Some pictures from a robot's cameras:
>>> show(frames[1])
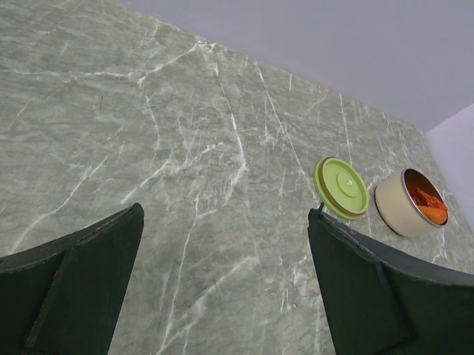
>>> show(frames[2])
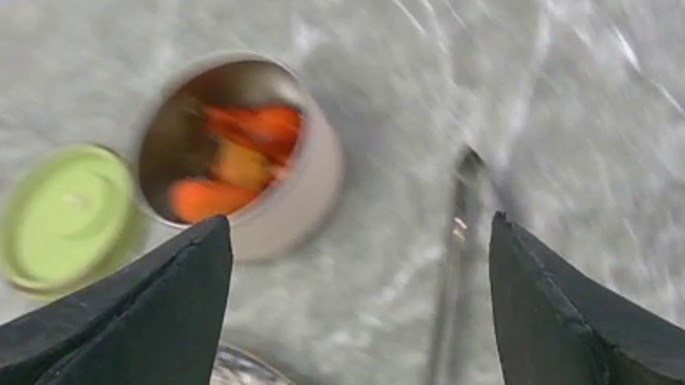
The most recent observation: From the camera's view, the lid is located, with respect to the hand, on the left.
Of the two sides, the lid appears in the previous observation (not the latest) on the right.
